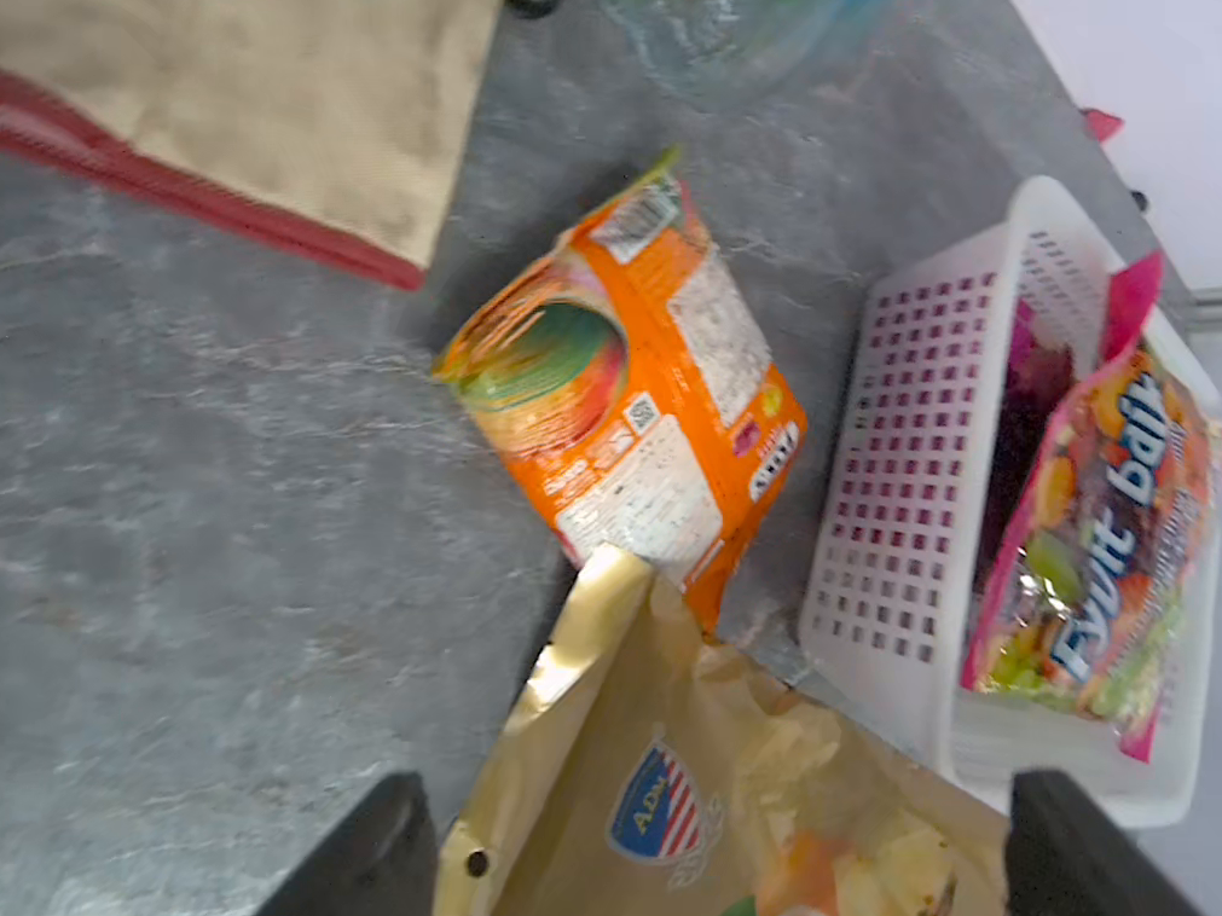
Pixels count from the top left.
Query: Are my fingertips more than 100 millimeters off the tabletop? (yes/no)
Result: Yes
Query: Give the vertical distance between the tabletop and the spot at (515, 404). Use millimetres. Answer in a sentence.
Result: It's 23 millimeters up.
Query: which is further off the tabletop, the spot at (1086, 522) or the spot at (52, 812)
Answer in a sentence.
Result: The spot at (1086, 522) is higher.
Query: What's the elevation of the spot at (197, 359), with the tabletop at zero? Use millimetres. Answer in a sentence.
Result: It's 0 millimeters up.
